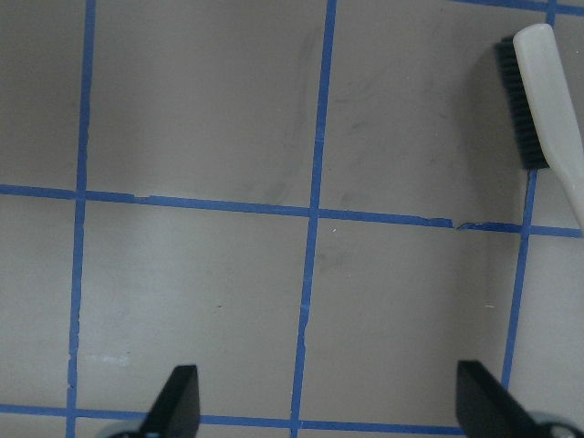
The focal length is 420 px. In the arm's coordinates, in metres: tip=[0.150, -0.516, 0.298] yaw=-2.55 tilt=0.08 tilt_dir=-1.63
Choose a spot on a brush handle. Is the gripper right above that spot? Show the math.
Brush handle: at (534, 43)
Spot straight below the gripper: (292, 265)
Offset right in the picture: about 0.231 m
Offset up in the picture: about 0.217 m
Picture right, in the arm's axes = (cos(yaw), sin(yaw)) = (cos(-2.55), sin(-2.55)) = (-0.830, -0.558)
Picture up, in the arm's axes = (-sin(yaw), cos(yaw)) = (0.558, -0.830)
Move = offset right * picture right + offset up * picture up = 0.231 * (-0.830, -0.558) + 0.217 * (0.558, -0.830) = (-0.071, -0.309) m
New position = tip + move = (0.150, -0.516) + (-0.071, -0.309) = (0.079, -0.825) m
Length of the move = sqrt((-0.071)^2 + (-0.309)^2) = 0.317 m
Lined up (within 0.02 m)? 0.317 >= 0.02, so no
